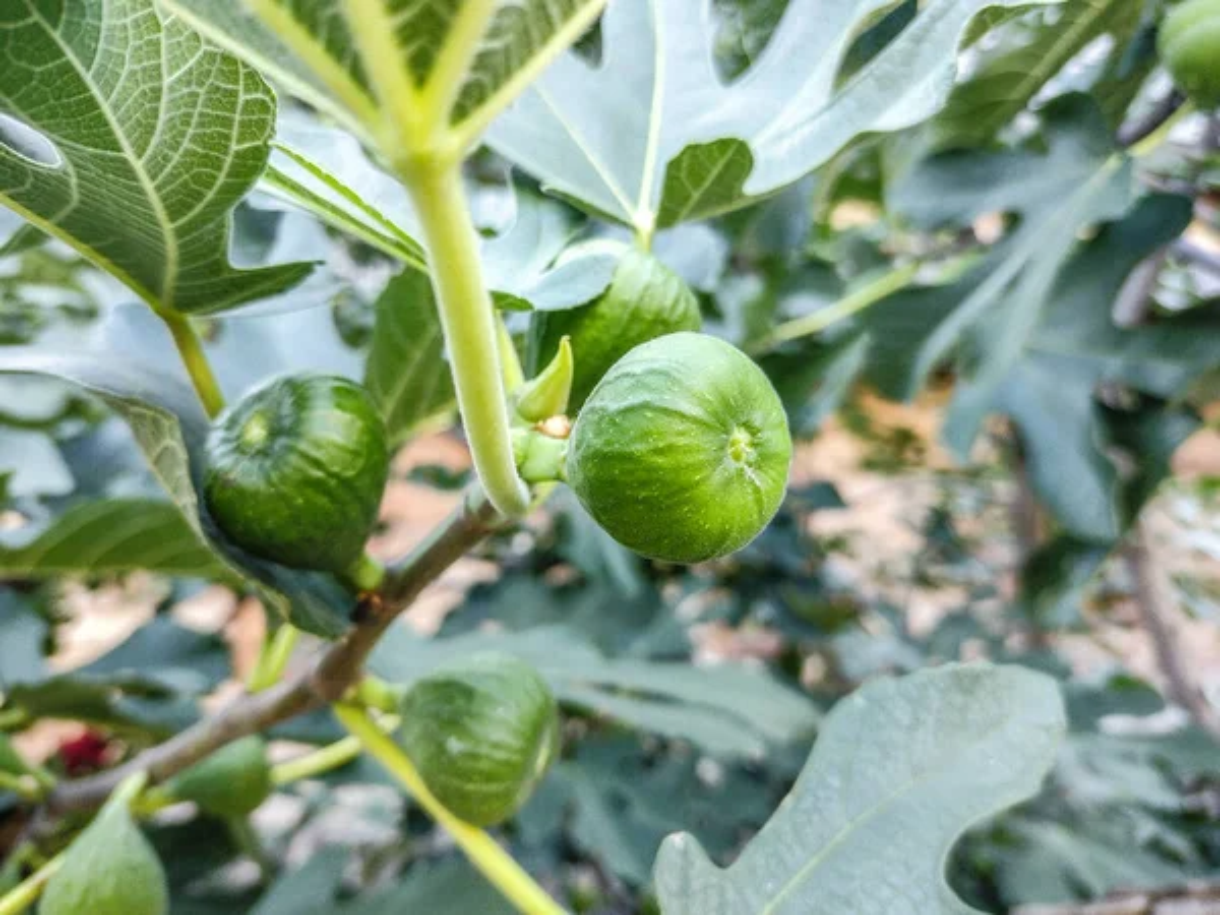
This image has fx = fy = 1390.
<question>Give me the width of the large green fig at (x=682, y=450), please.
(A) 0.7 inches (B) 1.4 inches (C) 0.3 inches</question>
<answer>(B) 1.4 inches</answer>
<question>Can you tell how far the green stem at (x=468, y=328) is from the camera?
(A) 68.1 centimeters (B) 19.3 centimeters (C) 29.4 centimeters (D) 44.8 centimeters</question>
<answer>(B) 19.3 centimeters</answer>
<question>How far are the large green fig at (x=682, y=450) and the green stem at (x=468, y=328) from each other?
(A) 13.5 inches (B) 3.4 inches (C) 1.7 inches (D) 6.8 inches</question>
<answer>(C) 1.7 inches</answer>
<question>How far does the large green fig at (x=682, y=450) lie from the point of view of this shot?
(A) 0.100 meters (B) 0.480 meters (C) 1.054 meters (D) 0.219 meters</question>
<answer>(D) 0.219 meters</answer>
